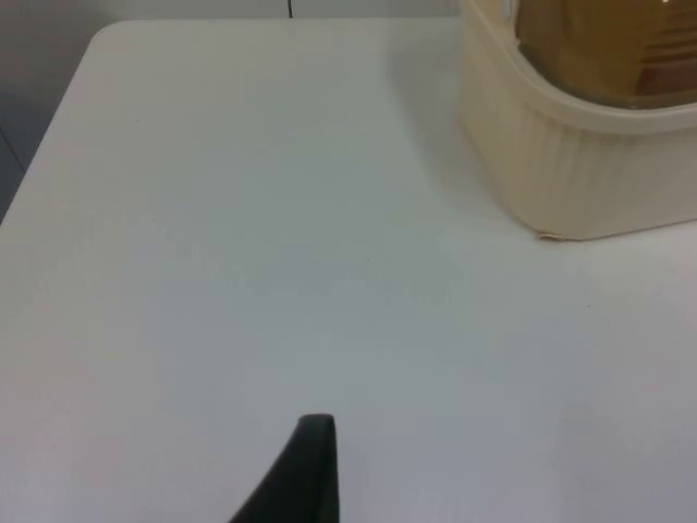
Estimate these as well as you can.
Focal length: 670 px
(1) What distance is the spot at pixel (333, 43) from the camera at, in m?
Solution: 0.712 m
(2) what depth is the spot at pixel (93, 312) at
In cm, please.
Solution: 47.0 cm
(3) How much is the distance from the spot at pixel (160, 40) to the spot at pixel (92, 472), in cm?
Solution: 49.5 cm
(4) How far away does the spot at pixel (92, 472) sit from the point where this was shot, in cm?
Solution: 38.8 cm
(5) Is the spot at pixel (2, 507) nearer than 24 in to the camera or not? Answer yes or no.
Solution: Yes
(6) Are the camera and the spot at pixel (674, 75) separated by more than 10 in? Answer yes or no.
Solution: Yes
